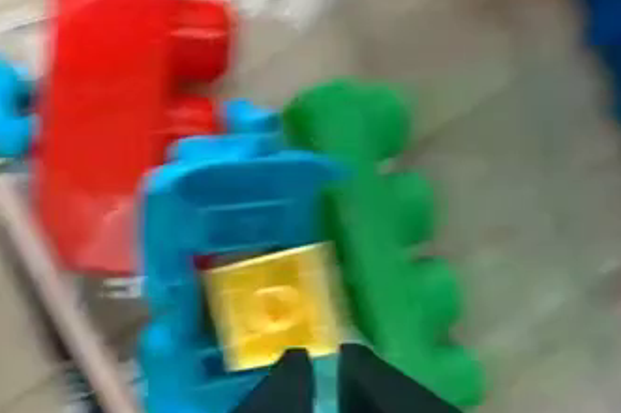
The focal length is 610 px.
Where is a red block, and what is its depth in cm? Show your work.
Position in the image: (141, 38)
Edges: (40, 109), (219, 129)
Size in pixels = √((219 − 40)² + (129 − 109)²) = 180 px
Actual size ≈ 5.4 cm
Distance = focal length × actual size ÷ size in pixels = 610 × 5.4 ÷ 180 = 18.3 cm
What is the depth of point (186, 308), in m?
0.179
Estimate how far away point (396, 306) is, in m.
0.199
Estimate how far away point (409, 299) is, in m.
0.202
